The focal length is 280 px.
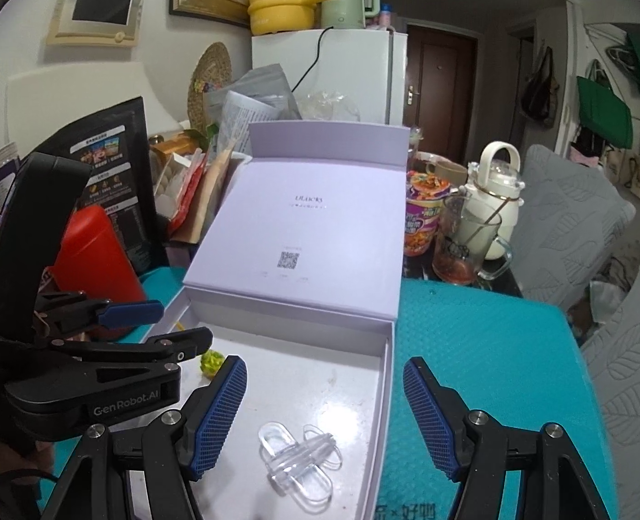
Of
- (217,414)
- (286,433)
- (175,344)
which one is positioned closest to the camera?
(217,414)

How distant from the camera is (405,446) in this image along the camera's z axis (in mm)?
189

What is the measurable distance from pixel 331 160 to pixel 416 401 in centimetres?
33.5

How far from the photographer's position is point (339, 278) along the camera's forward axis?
261mm

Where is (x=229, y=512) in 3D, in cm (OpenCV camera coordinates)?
(-7.1, 18.9, 14.0)

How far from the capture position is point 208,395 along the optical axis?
0.262 ft

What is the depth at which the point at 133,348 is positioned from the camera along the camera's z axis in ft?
0.365

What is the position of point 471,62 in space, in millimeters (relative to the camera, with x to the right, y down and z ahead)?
(1862, -2544, 2515)

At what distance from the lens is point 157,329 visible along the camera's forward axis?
0.769 ft

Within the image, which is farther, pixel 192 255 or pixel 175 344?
pixel 192 255

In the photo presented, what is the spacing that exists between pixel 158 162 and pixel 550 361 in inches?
27.12

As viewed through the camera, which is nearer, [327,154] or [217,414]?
[217,414]

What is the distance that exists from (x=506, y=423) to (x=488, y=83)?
3.570 metres

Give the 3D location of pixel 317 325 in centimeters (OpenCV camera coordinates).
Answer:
(-0.2, 6.1, 25.9)

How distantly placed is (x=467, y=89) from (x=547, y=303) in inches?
139.21

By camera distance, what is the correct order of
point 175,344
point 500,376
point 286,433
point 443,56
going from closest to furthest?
1. point 175,344
2. point 286,433
3. point 500,376
4. point 443,56

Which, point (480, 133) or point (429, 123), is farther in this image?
point (429, 123)

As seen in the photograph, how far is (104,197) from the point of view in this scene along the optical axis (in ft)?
0.944

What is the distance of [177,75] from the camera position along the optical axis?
55.3cm

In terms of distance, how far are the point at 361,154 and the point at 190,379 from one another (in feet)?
1.106

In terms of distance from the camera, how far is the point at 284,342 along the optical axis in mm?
282

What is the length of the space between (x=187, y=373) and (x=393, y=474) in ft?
0.708

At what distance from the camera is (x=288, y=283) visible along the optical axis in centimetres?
26.3
